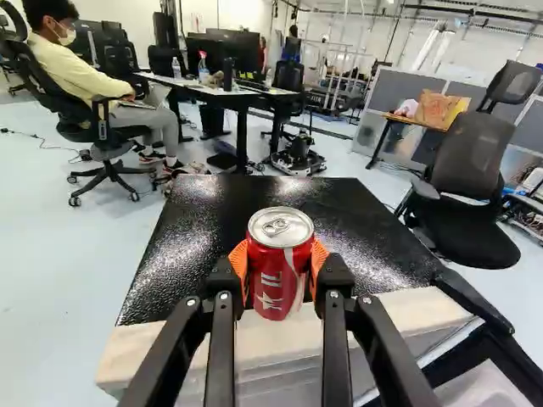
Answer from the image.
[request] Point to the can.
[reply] x=281, y=254
